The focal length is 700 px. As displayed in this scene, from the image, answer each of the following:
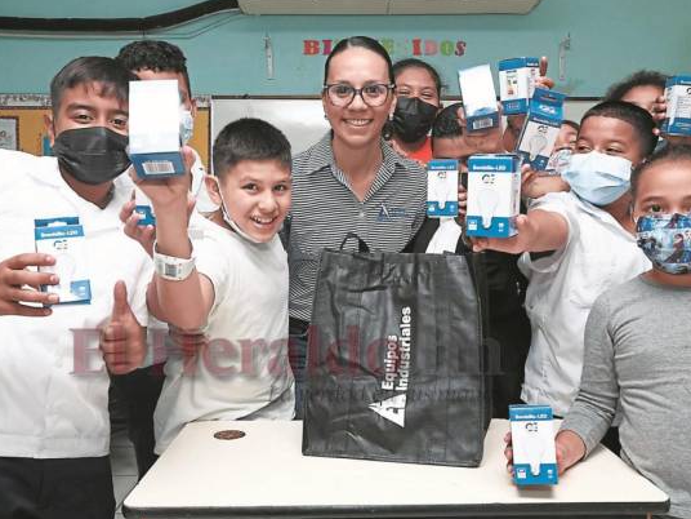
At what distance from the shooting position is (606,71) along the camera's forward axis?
4416 mm

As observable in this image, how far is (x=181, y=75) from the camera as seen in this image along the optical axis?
2322mm

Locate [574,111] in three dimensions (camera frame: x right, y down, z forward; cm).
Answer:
(144, -93, 437)

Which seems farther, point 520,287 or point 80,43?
point 80,43

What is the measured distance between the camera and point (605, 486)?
1262 mm

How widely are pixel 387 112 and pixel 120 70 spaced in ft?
2.42

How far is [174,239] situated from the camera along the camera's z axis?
51.7 inches

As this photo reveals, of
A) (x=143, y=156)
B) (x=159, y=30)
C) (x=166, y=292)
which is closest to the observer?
(x=143, y=156)

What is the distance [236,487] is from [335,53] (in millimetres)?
1273

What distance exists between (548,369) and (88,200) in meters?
1.19

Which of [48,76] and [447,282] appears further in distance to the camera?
[48,76]

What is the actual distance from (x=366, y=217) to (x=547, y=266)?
0.53 meters

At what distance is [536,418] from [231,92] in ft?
12.1

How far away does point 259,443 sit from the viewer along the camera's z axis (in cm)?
149

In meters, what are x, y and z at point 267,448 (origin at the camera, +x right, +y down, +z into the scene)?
(-0.16, 0.39, 1.46)

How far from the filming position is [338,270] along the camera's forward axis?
1480 mm

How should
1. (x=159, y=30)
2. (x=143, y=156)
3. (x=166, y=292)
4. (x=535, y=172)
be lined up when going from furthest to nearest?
(x=159, y=30) > (x=535, y=172) > (x=166, y=292) > (x=143, y=156)

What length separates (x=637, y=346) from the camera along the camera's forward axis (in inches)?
56.7

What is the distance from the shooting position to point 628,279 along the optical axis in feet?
5.63

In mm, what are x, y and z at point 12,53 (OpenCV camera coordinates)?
(-2118, -1307, 4487)

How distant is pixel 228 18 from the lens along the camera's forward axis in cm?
447

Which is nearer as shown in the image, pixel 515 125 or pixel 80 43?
pixel 515 125

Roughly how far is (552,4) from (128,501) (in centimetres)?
415
